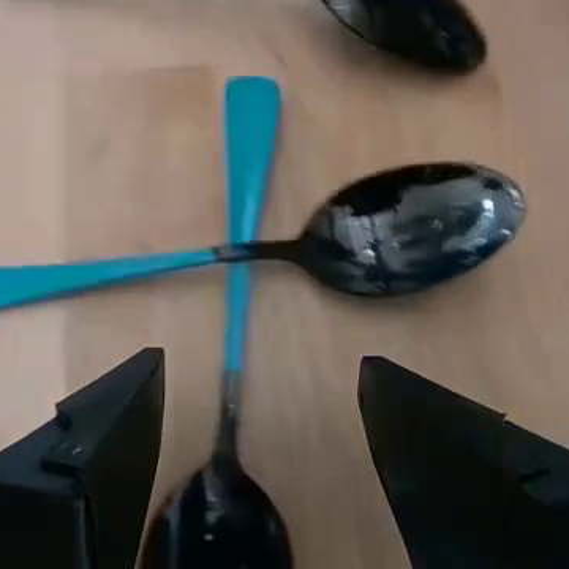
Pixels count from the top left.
If this image were displayed normally, would the spoon at x=408, y=228 show up on the left or right half?
right
Which way must the camera pan, left or right, for the spoon at x=408, y=228 to leave the frame without ever passing the middle?
left
